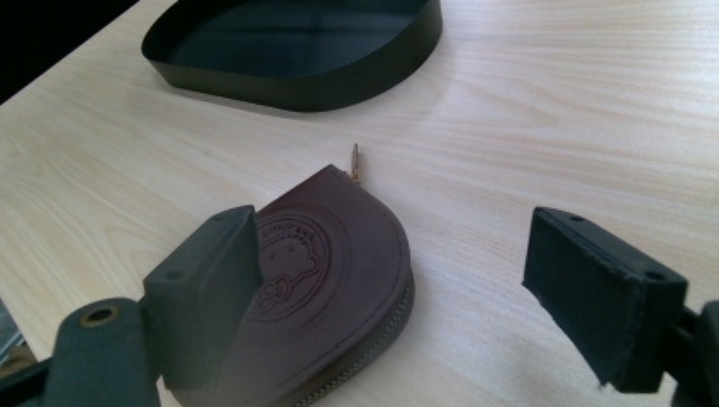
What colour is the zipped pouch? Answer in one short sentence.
The zipped pouch is dark brown.
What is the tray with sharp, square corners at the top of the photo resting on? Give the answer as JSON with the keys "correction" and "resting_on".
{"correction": "The tray has rounded corners, not sharp, square ones.", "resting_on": "table"}
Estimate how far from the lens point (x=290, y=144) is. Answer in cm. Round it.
It's roughly 24 centimeters from the lens.
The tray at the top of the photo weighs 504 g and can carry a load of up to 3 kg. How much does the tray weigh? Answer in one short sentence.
The tray weighs 504 g.
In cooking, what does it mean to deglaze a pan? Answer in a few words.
Loosening browned bits with liquid
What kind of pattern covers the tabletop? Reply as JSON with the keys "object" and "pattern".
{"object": "tabletop", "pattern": "pale wood grain"}
